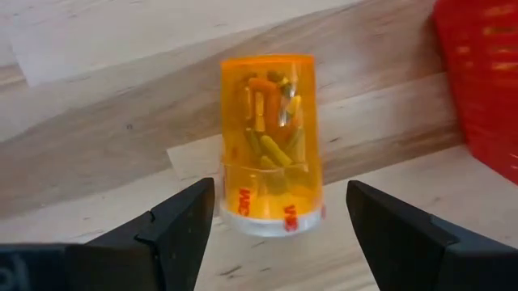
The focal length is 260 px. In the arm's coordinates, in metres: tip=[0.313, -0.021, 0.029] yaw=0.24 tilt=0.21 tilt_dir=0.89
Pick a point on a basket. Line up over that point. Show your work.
Basket: at (481, 81)
Where the gripper would land: (284, 193)
Error right in the image: about 0.087 m
Error up in the image: about 0.046 m
Image right, in the arm's axes = (cos(yaw), sin(yaw)) = (cos(0.24), sin(0.24)) = (0.971, 0.238)
Image up, in the arm's axes = (-sin(yaw), cos(yaw)) = (-0.238, 0.971)
Move = error right * image right + error up * image up = 0.087 * (0.971, 0.238) + 0.046 * (-0.238, 0.971) = (0.074, 0.065) m
Target = tip + move = (0.313, -0.021) + (0.074, 0.065) = (0.387, 0.044) m
Distance to move = sqrt(0.074^2 + 0.065^2) = 0.098 m
Already lined up (within 0.02 m)? 0.098 >= 0.02, so no
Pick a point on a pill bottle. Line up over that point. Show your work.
Pill bottle: at (271, 141)
Where the gripper would land: (284, 193)
Error right in the image: about -0.007 m
Error up in the image: about 0.024 m
Image right, in the arm's axes = (cos(yaw), sin(yaw)) = (cos(0.24), sin(0.24)) = (0.971, 0.238)
Image up, in the arm's axes = (-sin(yaw), cos(yaw)) = (-0.238, 0.971)
Move = error right * image right + error up * image up = -0.007 * (0.971, 0.238) + 0.024 * (-0.238, 0.971) = (-0.013, 0.022) m
Target = tip + move = (0.313, -0.021) + (-0.013, 0.022) = (0.300, 0.001) m
Distance to move = sqrt((-0.013)^2 + 0.022^2) = 0.026 m
Already lined up (within 0.02 m)? 0.026 >= 0.02, so no
